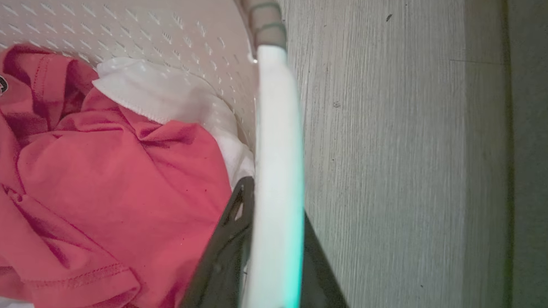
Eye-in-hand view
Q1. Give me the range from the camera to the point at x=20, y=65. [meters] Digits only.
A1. 0.159

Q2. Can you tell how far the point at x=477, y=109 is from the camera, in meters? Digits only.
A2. 0.217

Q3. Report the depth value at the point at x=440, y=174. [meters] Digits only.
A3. 0.216

